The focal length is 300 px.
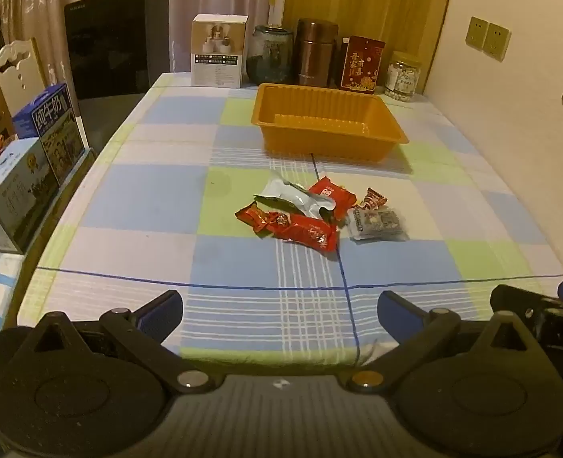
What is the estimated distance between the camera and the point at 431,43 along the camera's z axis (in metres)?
0.74

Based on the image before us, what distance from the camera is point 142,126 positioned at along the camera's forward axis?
1.761ft

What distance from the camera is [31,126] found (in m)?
0.60

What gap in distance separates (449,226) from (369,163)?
18.5 centimetres

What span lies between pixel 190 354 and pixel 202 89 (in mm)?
651

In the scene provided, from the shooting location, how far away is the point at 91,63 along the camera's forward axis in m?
0.75

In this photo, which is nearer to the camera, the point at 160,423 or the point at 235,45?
the point at 160,423

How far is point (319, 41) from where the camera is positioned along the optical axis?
2.173ft

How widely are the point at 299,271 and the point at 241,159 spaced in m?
0.23

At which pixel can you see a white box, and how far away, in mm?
(219,51), 634 mm

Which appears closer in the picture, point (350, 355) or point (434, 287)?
point (350, 355)

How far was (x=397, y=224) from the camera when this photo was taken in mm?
385

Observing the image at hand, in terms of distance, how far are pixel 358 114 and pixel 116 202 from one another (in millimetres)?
523

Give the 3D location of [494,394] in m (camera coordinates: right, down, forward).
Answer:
(0.046, 0.036, 0.045)

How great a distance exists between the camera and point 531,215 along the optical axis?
18.74 inches

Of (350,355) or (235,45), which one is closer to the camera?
(350,355)

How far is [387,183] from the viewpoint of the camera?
48.5 centimetres

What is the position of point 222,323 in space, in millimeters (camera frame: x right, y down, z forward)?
(-59, 96, 288)
